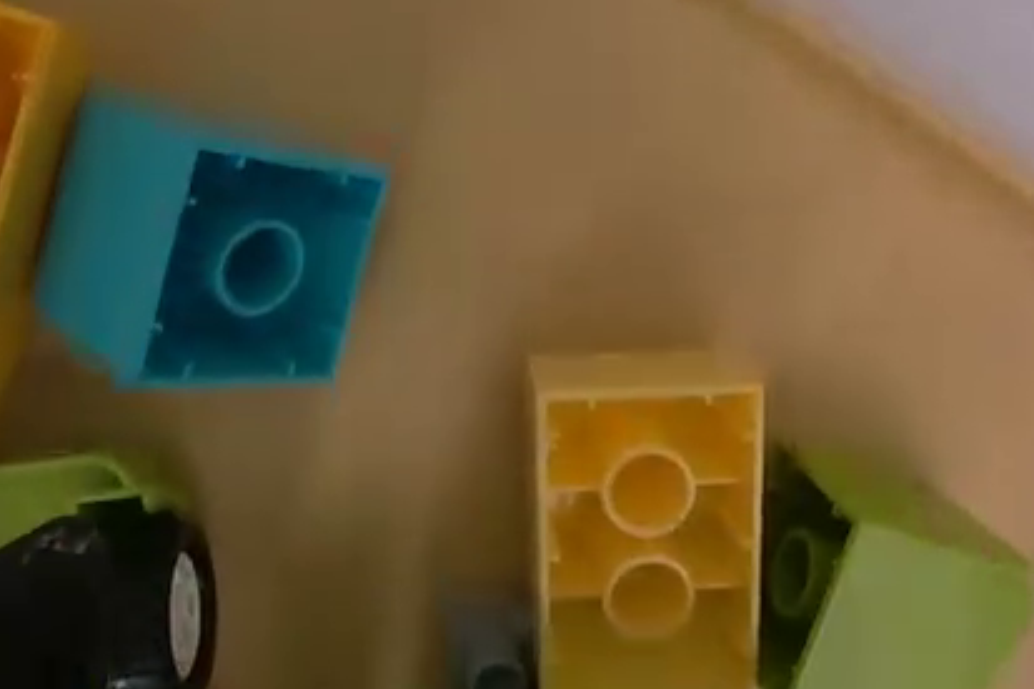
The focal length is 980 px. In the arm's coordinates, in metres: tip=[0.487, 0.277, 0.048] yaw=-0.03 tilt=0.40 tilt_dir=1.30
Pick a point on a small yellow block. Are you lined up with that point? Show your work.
Small yellow block: at (652, 452)
Spot straight below the gripper: (544, 445)
Gap right in the image ≈ 0.015 m
Gap up in the image ≈ -0.002 m
Image right, in the arm's axes = (cos(yaw), sin(yaw)) = (cos(-0.03), sin(-0.03)) = (1.000, -0.030)
Image up, in the arm's axes = (-sin(yaw), cos(yaw)) = (0.030, 1.000)
Move = gap right × image right + gap up × image up = 0.015 × (1.000, -0.030) + (-0.002) × (0.030, 1.000) = (0.015, -0.002) m
Goal = tip + move = (0.487, 0.277) + (0.015, -0.002) = (0.502, 0.275) m
Length of the move = √(0.015² + (-0.002)²) = 0.015 m
Lined up (within 0.02 m)? 0.015 < 0.02, so yes
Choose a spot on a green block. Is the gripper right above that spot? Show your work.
Green block: at (917, 612)
Spot straight below the gripper: (544, 445)
Gap right in the image ≈ 0.052 m
Gap up in the image ≈ -0.023 m
Image right, in the arm's axes = (cos(yaw), sin(yaw)) = (cos(-0.03), sin(-0.03)) = (1.000, -0.030)
Image up, in the arm's axes = (-sin(yaw), cos(yaw)) = (0.030, 1.000)
Move = gap right × image right + gap up × image up = 0.052 × (1.000, -0.030) + (-0.023) × (0.030, 1.000) = (0.051, -0.025) m
Goal = tip + move = (0.487, 0.277) + (0.051, -0.025) = (0.538, 0.252) m
Length of the move = √(0.051² + (-0.025)²) = 0.057 m
Lined up (within 0.02 m)? 0.057 ≥ 0.02, so no
